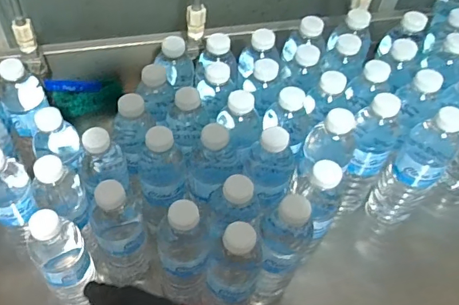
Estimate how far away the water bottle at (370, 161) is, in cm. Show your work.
Opposite edges: (380, 92), (358, 208)
Actual size ≈ 15.9 cm
Size in the image = sqrt((380 - 358)^2 + (208 - 92)^2) = 118 px
Focal length ≈ 450 px
Distance from the camera = focal length * actual size / size in the image = 450 * 15.9 / 118 = 60.6 cm
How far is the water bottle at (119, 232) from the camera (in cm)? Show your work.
Opposite edges: (106, 180), (133, 283)
Actual size ≈ 13.2 cm
Size in the image = sqrt((133 - 106)^2 + (283 - 180)^2) = 106 px
Distance from the camera = focal length * actual size / size in the image = 450 * 13.2 / 106 = 56.0 cm
